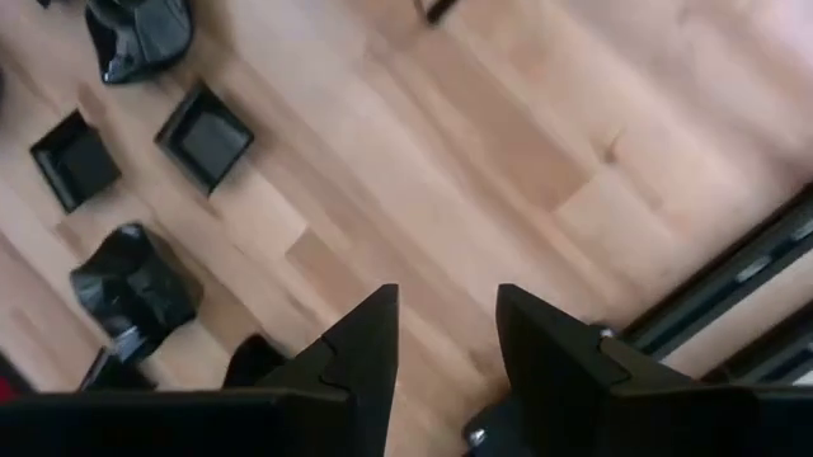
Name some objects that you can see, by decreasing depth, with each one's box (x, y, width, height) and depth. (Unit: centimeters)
1. small black square tray: [30, 110, 91, 103], 33.2 cm
2. crumpled black plastic bag: [70, 223, 129, 140], 30.7 cm
3. small black square tray: [155, 83, 99, 112], 29.9 cm
4. crumpled black plastic bag: [85, 0, 109, 85], 28.2 cm
5. black metal rail: [704, 302, 109, 83], 25.0 cm
6. black metal rail: [620, 185, 193, 174], 23.6 cm

